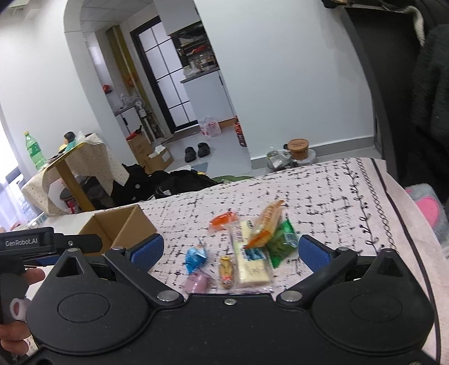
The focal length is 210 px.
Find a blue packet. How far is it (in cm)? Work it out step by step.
Position in the image: (195, 255)
Edge pixels: (187, 250), (203, 264)
Apparent size = √((203 - 187)² + (264 - 250)²) = 21 px
Physical size ≈ 3.4 cm
Depth = focal length · physical size / apparent size = 210 · 3.4 / 21 = 34.0 cm
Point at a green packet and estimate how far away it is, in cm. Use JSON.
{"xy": [283, 243], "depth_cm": 27.0}
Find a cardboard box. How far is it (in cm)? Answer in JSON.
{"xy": [125, 226], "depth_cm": 34.0}
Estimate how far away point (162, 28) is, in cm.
238.2
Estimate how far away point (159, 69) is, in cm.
278.6
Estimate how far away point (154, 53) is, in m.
2.641
